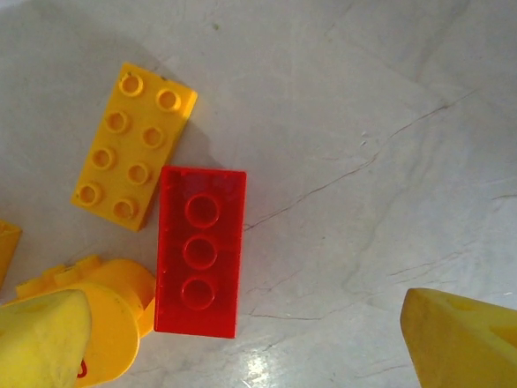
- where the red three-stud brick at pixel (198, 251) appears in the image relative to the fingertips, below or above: above
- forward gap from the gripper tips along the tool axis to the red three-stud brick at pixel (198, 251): 1.5 in
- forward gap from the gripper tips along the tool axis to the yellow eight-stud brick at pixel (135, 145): 2.5 in
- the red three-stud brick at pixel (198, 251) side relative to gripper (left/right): left
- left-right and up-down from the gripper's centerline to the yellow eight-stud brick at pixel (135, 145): left by 1.7 in / up by 0.9 in
